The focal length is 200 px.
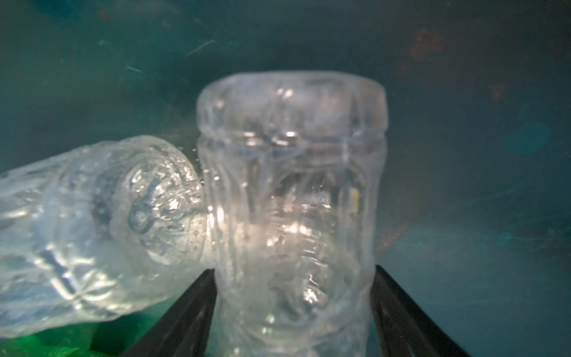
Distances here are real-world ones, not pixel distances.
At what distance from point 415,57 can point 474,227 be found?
9.5 cm

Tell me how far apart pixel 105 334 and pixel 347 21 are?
250 millimetres

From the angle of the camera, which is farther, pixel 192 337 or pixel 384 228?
pixel 384 228

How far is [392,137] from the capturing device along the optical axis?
0.10 meters

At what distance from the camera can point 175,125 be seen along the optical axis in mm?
105

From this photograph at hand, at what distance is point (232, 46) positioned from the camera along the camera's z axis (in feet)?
0.31

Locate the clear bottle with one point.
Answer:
(290,172)

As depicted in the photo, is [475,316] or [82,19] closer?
[82,19]

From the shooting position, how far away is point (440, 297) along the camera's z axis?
0.13 m

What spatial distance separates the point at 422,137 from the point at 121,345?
0.24 m

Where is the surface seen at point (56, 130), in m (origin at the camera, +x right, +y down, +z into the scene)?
(-0.126, -0.016, 0.109)

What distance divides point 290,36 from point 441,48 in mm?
68

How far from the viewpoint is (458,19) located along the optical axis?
87 mm

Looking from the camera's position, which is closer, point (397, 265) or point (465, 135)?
point (465, 135)

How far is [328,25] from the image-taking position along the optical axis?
9.0 cm

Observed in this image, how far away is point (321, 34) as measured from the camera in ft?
0.30

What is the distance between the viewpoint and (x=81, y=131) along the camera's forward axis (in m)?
0.11

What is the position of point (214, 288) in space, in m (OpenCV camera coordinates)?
(-0.034, 0.055, 0.094)
